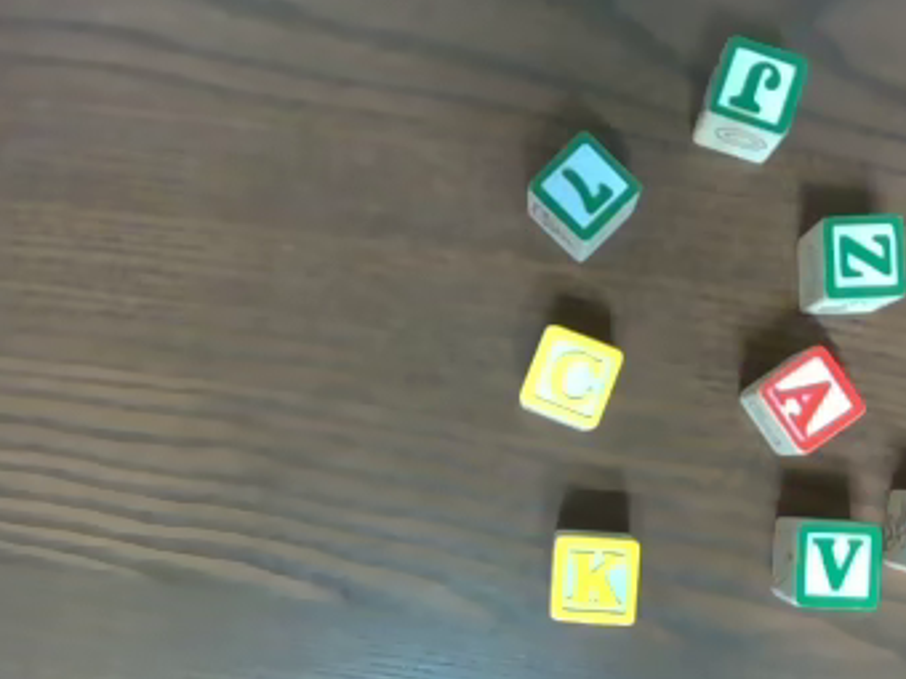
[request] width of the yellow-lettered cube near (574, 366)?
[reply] approx. 1.1 inches
